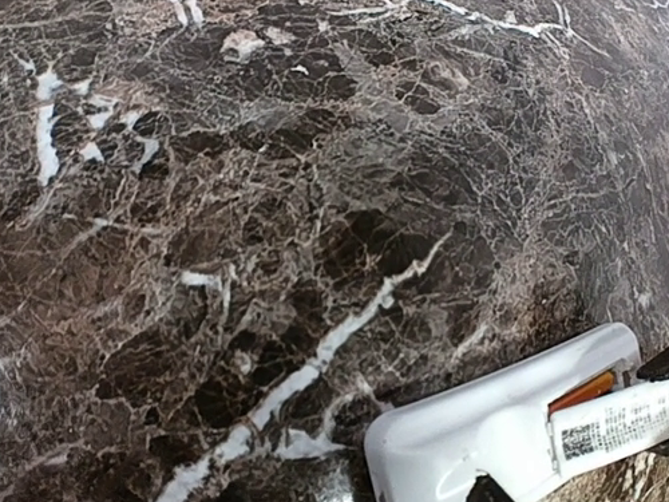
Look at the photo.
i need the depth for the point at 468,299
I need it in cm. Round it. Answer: 16
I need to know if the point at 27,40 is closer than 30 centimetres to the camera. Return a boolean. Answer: True
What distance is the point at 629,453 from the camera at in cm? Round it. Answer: 12
